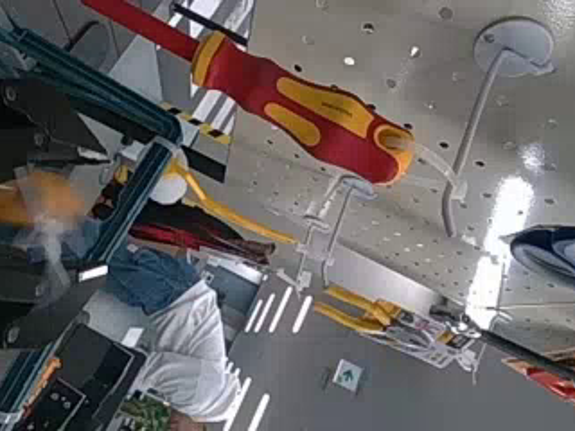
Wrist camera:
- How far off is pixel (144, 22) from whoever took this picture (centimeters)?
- 16.0 centimeters
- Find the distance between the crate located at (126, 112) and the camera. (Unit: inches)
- 9.3 inches
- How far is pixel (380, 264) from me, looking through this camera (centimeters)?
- 56.8 centimeters
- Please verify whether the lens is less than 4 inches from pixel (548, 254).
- no
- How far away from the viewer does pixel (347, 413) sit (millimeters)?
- 3093 millimeters
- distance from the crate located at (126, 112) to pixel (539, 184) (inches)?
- 11.0 inches
